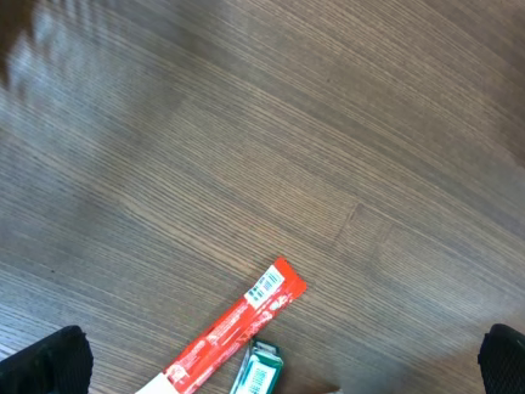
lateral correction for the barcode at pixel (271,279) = left
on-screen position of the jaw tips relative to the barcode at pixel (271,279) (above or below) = below
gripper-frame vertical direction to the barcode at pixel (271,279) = down
